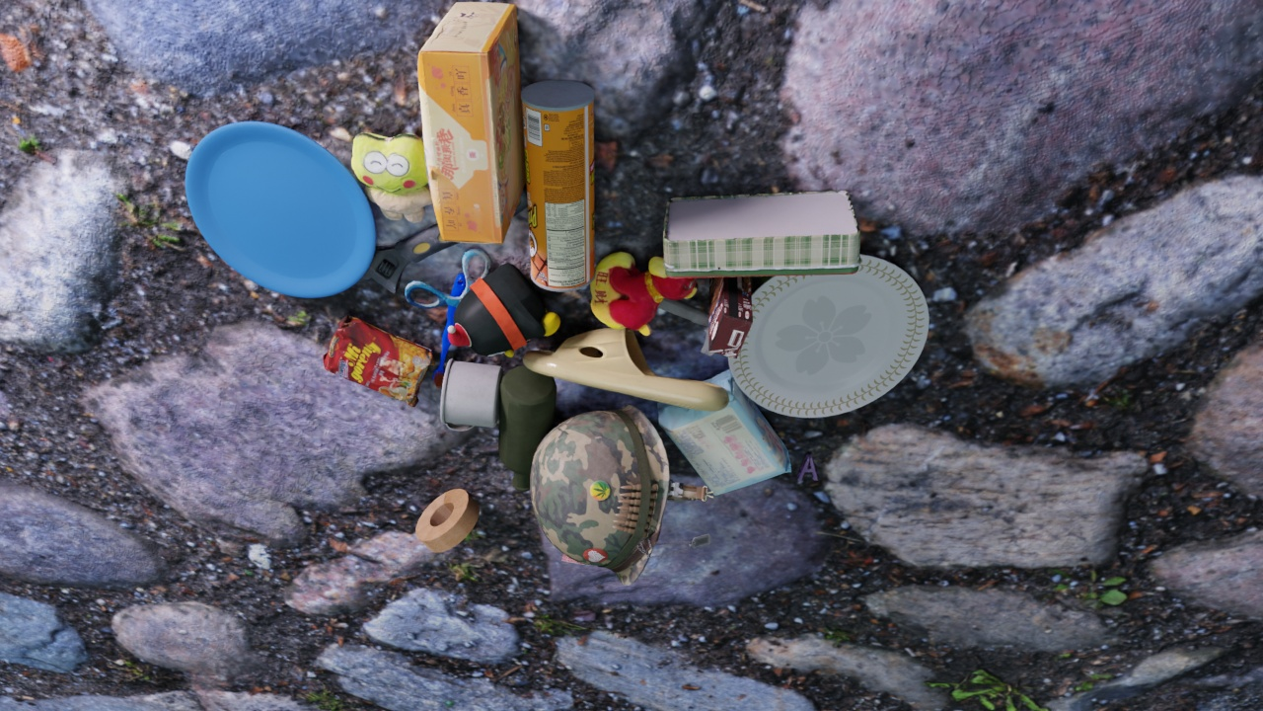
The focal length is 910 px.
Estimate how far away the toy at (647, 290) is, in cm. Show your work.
Edges: (591, 290), (696, 290)
Physical size across the line of sight: about 12.1 cm
Size in pixels = 696 - 591 = 105 px
Distance = focal length * physical size / size in pixels = 910 * 12.1 / 105 = 104.9 cm
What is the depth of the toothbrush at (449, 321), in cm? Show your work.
Edges: (462, 274), (434, 382)
Physical size across the line of sight: about 14.1 cm
Size in pixels = sqrt((462 - 434)^2 + (382 - 274)^2) = 112 px
Distance = focal length * physical size / size in pixels = 910 * 14.1 / 112 = 114.6 cm
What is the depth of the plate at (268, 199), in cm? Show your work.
Edges: (190, 209), (372, 210)
Physical size across the line of sight: about 21.0 cm
Size in pixels = sqrt((372 - 190)^2 + (210 - 209)^2) = 182 px
Distance = focal length * physical size / size in pixels = 910 * 21.0 / 182 = 105.0 cm
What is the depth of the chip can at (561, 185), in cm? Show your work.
Edges: (557, 80), (557, 291)
Physical size across the line of sight: about 22.7 cm
Size in pixels = 291 - 80 = 211 px
Distance = focal length * physical size / size in pixels = 910 * 22.7 / 211 = 97.9 cm
